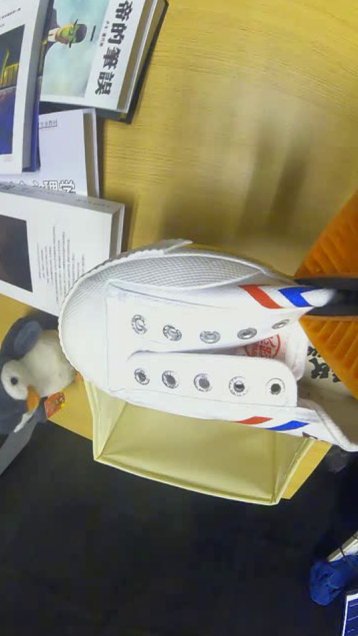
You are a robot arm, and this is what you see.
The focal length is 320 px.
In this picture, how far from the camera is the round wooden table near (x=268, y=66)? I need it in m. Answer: Roughly 0.266 m.
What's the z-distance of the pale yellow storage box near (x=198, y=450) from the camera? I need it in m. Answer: Roughly 0.434 m.
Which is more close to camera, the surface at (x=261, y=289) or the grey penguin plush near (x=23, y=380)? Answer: The surface at (x=261, y=289).
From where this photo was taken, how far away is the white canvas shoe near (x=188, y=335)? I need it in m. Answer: Roughly 0.139 m.
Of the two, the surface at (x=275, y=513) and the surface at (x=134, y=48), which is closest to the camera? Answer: The surface at (x=134, y=48).
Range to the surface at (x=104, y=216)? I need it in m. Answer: Roughly 0.309 m.
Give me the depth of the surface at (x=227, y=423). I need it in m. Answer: Roughly 0.481 m.
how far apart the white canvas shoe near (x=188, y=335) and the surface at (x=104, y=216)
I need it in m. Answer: Roughly 0.222 m.
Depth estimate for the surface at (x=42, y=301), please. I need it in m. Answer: Roughly 0.415 m.
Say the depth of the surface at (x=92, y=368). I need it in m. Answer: Roughly 0.162 m.
